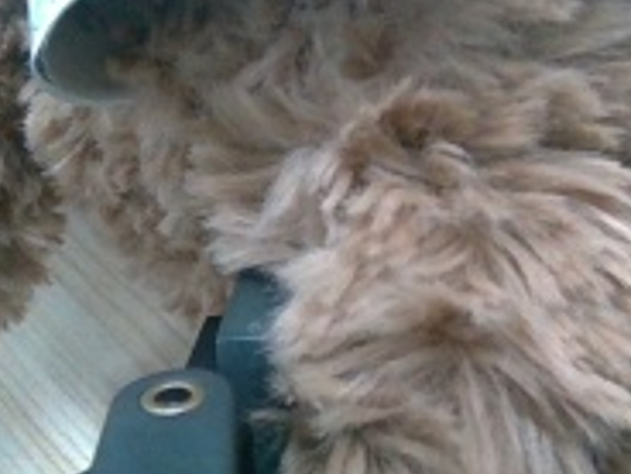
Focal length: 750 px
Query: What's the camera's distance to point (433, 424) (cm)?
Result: ~7.0 cm
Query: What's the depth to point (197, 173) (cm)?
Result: ~9.2 cm
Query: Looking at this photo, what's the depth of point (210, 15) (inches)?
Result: ~3.5 in
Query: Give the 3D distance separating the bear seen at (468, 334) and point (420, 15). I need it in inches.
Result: ~1.4 in
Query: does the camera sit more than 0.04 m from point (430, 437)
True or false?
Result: true
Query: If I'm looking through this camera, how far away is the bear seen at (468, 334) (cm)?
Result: ~7.2 cm
